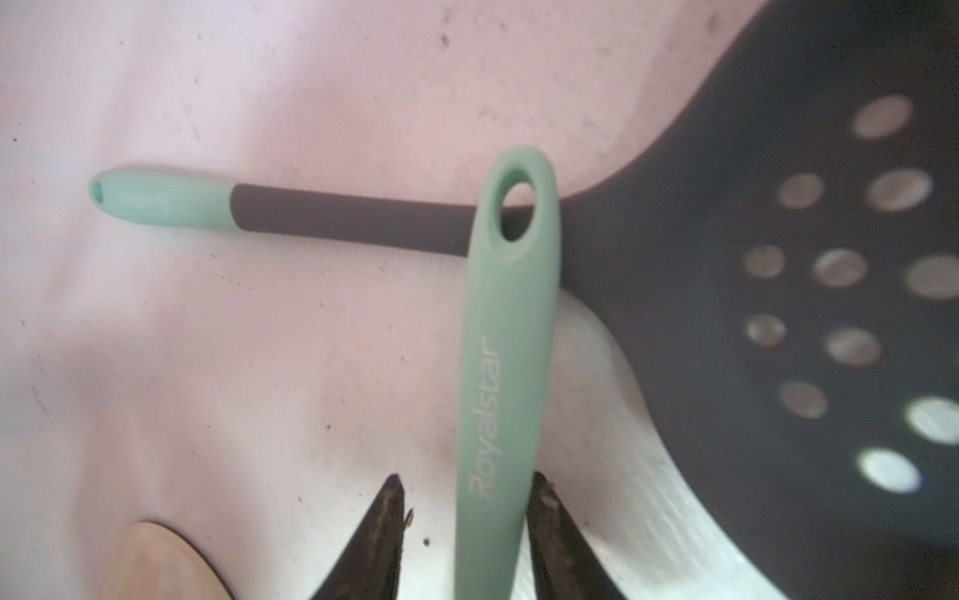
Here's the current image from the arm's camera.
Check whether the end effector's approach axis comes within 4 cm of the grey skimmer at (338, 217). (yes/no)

No

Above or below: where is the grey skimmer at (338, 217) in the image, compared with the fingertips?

Above

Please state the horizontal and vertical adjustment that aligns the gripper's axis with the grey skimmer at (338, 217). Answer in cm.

left by 4 and up by 6

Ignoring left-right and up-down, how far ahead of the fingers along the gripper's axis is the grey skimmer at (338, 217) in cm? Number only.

5

